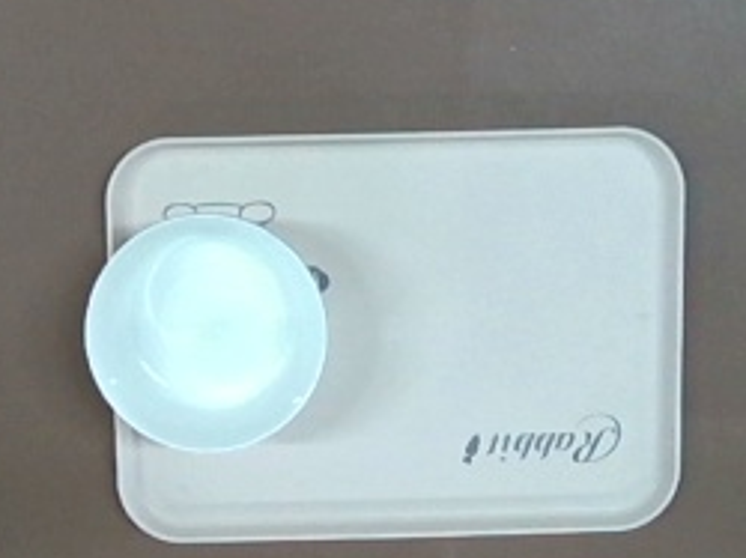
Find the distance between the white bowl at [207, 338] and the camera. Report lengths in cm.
60.9 cm

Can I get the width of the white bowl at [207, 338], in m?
0.121 m

